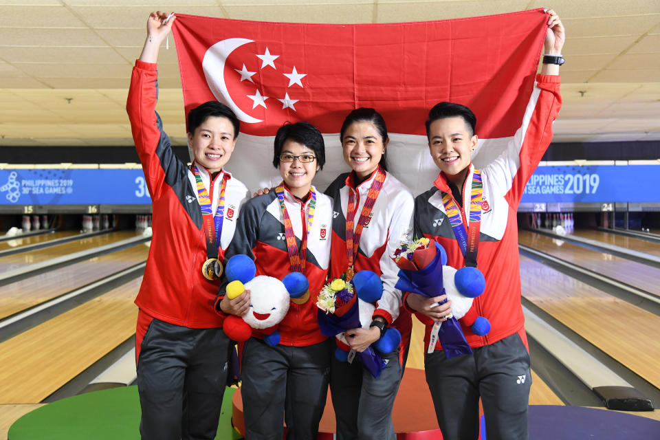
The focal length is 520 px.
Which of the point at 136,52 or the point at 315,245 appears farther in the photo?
the point at 136,52

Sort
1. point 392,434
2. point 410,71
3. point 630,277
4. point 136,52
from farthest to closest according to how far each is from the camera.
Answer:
point 630,277
point 136,52
point 410,71
point 392,434

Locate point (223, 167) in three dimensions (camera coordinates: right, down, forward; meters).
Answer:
(-0.44, -0.22, 2.12)

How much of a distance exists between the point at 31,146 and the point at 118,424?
10.3 meters

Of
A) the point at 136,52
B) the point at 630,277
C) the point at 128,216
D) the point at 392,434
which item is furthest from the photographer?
the point at 128,216

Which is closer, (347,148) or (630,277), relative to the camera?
(347,148)

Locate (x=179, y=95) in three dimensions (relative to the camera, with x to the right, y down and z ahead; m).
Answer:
(-1.86, -1.54, 6.44)

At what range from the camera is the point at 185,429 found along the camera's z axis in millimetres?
1911

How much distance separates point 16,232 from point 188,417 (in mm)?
9860

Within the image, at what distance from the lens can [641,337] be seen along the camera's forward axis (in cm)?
398

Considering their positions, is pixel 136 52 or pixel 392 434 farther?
pixel 136 52

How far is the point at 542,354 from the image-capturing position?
3.80 meters

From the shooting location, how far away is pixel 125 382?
326 centimetres

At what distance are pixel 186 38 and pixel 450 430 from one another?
1748 mm

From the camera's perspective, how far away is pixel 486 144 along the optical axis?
203 centimetres

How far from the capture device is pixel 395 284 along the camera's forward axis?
5.35ft

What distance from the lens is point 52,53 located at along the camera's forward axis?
4.62m

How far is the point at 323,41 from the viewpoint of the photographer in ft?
6.89

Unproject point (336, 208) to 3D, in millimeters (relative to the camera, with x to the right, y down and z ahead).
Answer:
(24, -41, 1883)

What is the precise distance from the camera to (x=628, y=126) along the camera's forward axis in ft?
28.6

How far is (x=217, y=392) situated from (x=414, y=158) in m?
1.15

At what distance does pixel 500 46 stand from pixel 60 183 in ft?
30.8

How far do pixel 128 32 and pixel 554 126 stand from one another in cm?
682
